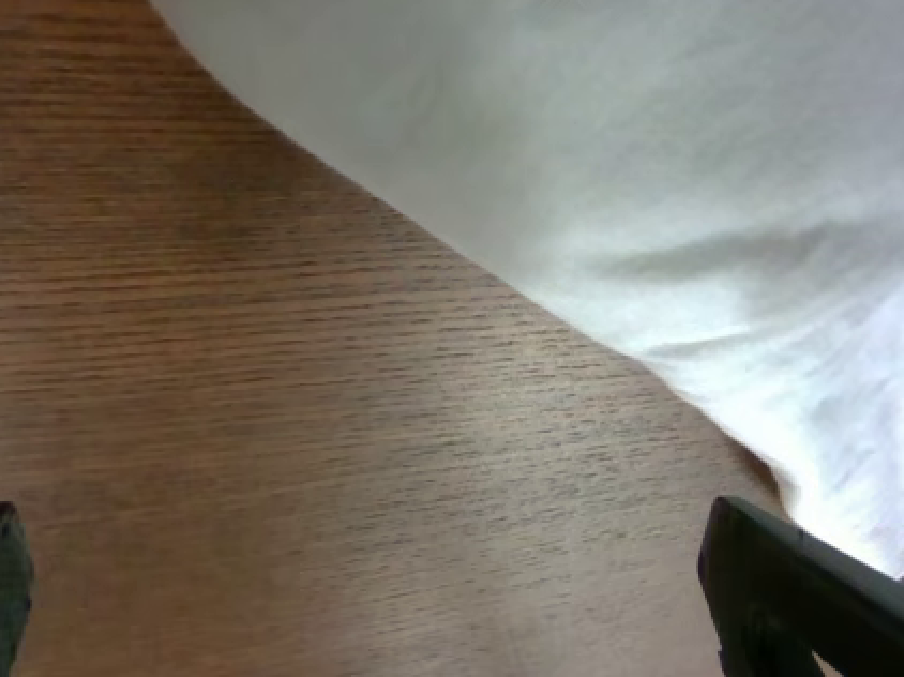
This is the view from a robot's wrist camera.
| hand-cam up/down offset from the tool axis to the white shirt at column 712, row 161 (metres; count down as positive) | -0.034 |
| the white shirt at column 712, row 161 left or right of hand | right |
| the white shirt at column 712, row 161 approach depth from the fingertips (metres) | 0.070 |
